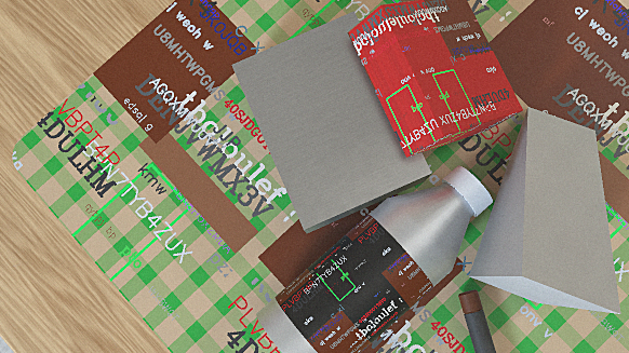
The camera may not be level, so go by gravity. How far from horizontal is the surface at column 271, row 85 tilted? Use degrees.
0
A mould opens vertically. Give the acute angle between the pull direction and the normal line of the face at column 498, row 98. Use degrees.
40
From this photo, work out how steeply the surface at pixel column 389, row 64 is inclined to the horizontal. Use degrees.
50
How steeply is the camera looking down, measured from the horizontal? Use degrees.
82
